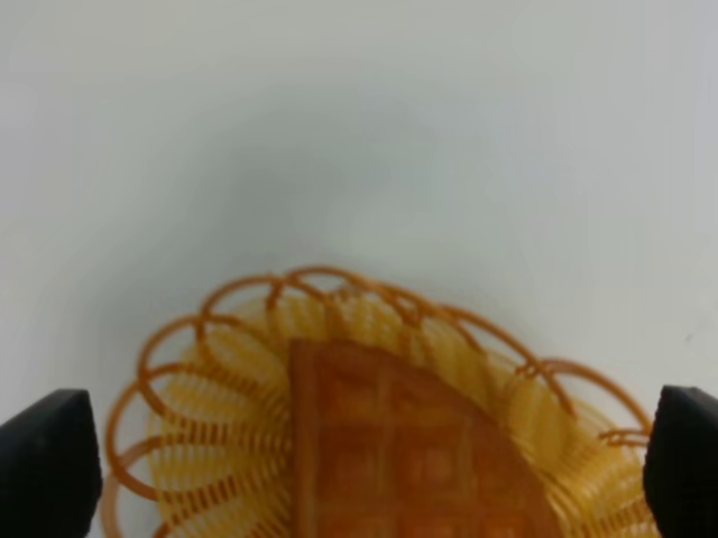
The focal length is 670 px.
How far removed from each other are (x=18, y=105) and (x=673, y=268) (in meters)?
0.286

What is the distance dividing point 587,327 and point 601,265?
0.083 ft

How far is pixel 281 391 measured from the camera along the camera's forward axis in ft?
0.784

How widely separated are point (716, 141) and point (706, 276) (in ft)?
0.178

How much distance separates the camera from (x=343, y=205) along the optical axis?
10.89 inches

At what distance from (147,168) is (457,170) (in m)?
0.134

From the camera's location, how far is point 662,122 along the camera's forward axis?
0.872 ft

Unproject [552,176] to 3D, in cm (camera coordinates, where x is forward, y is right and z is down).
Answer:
(26.6, 7.7, -3.8)

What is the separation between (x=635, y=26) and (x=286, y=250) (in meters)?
0.170

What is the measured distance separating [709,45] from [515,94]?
78mm

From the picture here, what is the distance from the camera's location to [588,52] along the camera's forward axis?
0.918ft

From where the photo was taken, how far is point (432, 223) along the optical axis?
0.268 meters

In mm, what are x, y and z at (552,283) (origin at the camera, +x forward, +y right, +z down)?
(253, 73, 4)

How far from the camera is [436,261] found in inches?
10.32

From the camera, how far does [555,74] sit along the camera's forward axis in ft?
0.915

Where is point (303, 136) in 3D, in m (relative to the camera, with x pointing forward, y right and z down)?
(0.289, -0.022, -0.059)

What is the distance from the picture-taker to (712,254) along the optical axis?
0.248 metres

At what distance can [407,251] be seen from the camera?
0.265 meters
